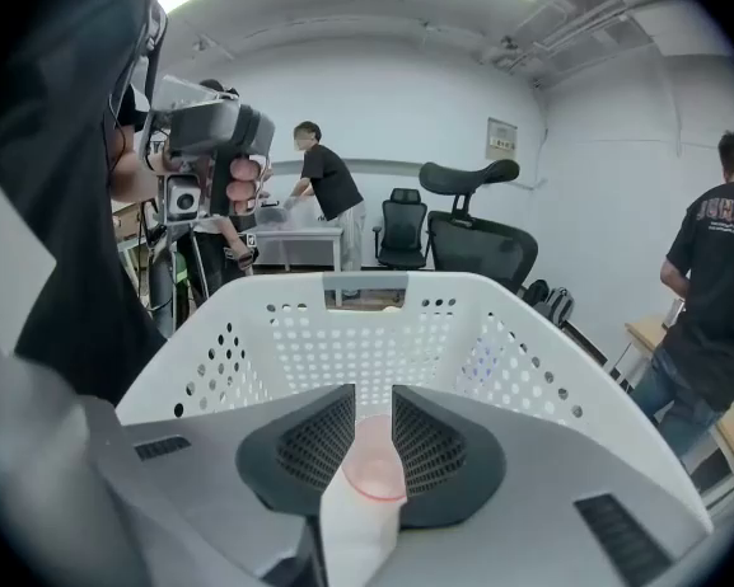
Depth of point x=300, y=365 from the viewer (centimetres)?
20.8

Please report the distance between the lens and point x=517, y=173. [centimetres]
42.1

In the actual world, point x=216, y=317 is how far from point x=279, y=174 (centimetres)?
259.5

